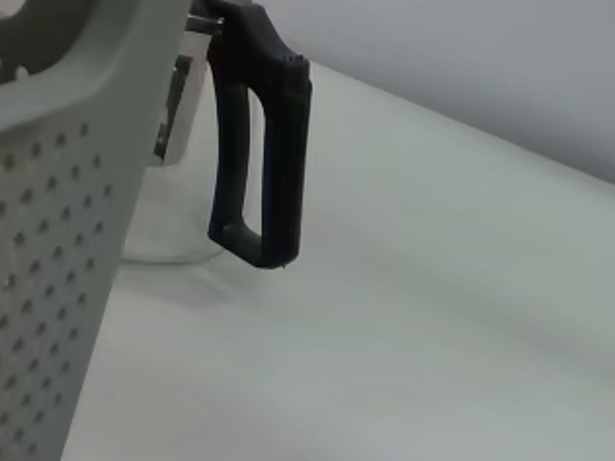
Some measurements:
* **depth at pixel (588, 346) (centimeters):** 59.0
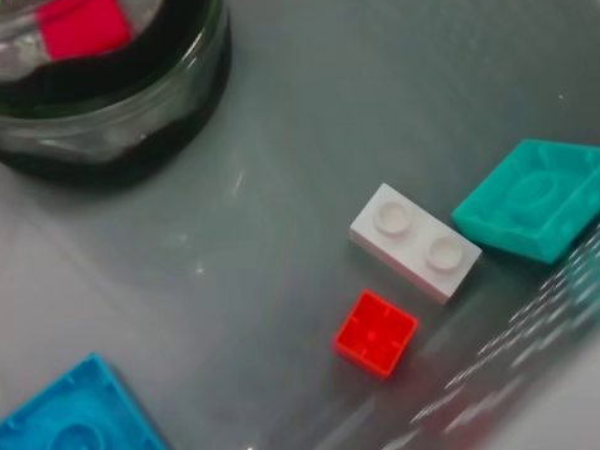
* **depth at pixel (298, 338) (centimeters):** 20.2
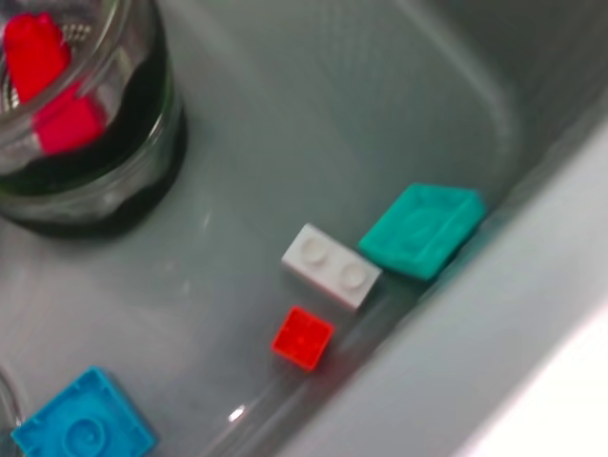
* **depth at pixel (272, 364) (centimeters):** 20.2
